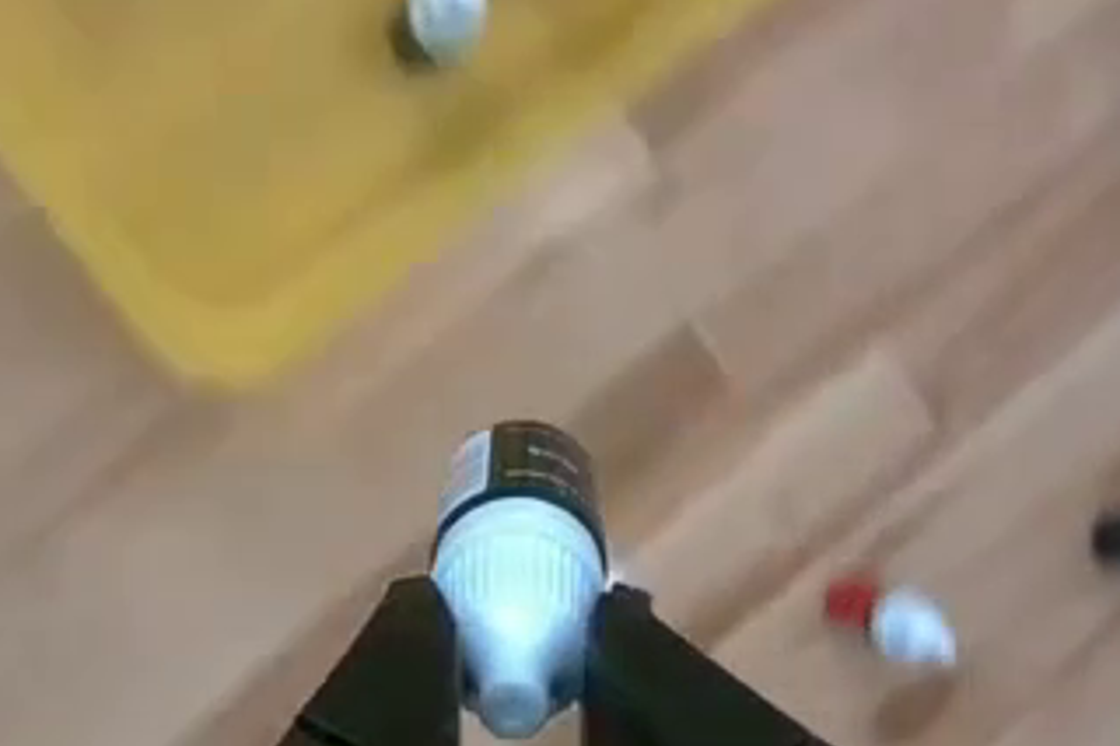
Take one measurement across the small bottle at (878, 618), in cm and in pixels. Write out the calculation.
Real size ≈ 4.1 cm
Edges: (827, 603), (954, 642)
Size in pixels = √((954 − 827)² + (642 − 603)²) = 133 px
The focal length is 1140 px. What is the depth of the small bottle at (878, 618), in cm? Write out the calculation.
Distance from the camera = focal length × real size / size in pixels = 1140 × 4.1 / 133 = 35.1 cm
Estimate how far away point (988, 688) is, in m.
0.377
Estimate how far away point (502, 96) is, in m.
0.311
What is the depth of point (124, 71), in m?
0.288
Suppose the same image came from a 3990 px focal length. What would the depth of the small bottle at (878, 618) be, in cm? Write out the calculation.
Distance from the camera = focal length × real size / size in pixels = 3990 × 4.1 / 133 = 123.0 cm
